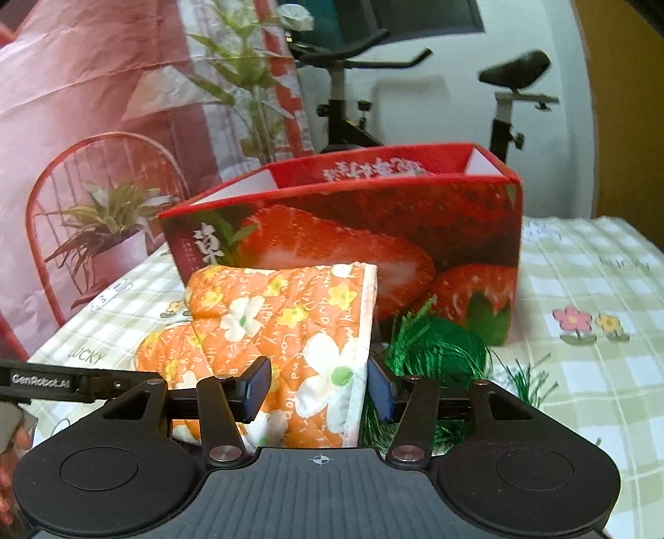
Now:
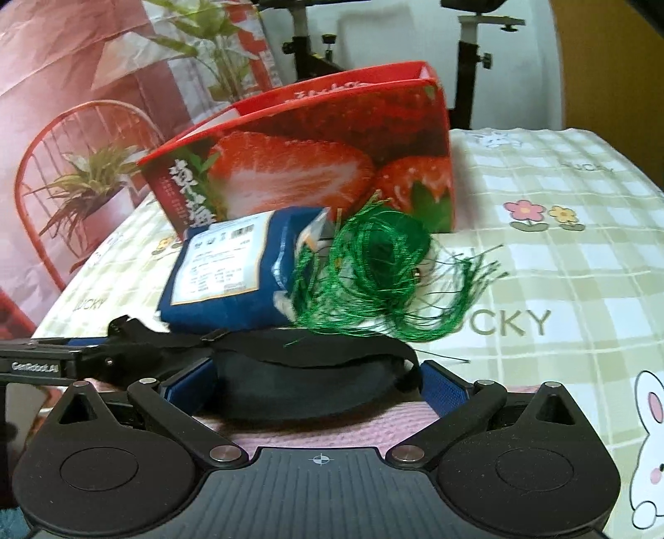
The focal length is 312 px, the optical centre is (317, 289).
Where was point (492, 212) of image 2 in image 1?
[541, 322]
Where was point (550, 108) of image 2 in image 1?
[577, 192]
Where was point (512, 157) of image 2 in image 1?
[555, 255]
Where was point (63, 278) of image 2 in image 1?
[63, 312]
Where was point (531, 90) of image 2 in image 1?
[557, 171]
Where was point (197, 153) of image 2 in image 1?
[229, 220]
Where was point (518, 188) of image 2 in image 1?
[565, 292]
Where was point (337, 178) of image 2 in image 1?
[391, 277]
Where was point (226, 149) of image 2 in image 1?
[264, 224]
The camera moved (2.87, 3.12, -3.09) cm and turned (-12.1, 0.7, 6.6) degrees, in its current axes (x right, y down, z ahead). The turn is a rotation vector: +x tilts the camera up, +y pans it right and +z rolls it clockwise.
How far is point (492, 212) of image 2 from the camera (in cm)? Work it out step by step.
Match in image 1: (541, 322)
Lens distortion: too large to triangulate
Estimated depth ≈ 24.8 cm
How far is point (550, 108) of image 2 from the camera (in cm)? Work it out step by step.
Match in image 1: (577, 192)
Lens distortion: too large to triangulate
Estimated depth ≈ 68.4 cm
